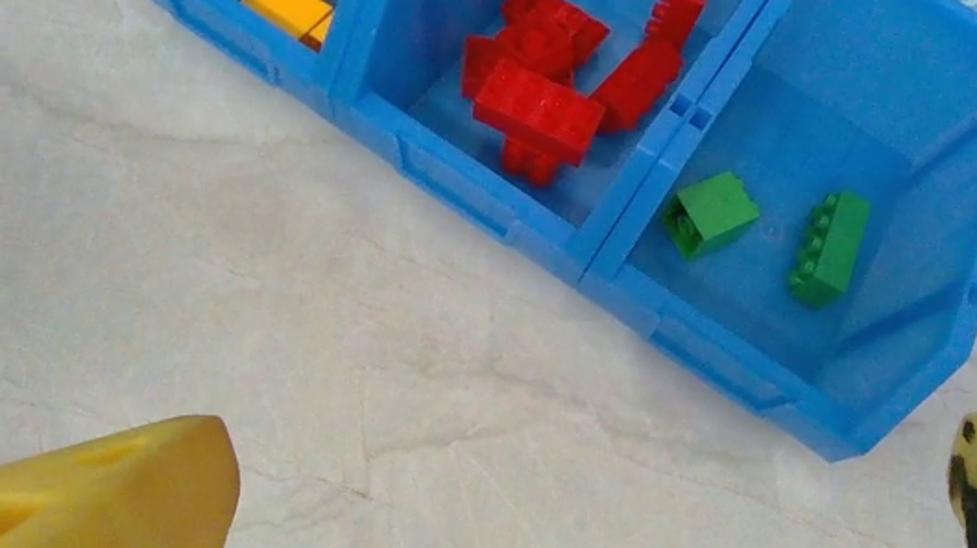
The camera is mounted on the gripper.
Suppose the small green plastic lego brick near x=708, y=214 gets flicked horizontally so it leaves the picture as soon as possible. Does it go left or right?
right
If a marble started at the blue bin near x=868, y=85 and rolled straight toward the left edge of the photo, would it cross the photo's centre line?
yes
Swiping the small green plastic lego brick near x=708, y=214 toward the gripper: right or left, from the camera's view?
left
